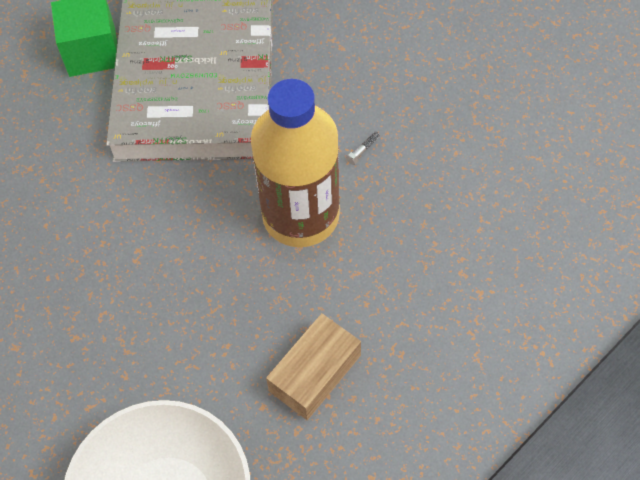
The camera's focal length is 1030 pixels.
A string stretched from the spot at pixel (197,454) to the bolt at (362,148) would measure 10.6 inches.
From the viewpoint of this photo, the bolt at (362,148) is 31.9 inches away.
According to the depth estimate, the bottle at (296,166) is 26.9 inches from the camera.
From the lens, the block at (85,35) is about 32.4 inches away.
